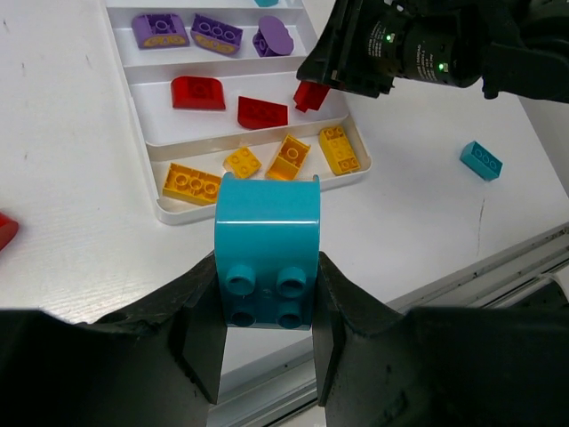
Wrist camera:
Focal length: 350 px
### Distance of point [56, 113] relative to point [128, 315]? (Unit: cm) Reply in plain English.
My estimate is 38.4 centimeters.

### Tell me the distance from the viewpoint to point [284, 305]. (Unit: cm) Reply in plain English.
Roughly 12.7 centimeters from the viewpoint.

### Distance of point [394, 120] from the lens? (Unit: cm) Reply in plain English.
Its depth is about 53.8 centimeters.

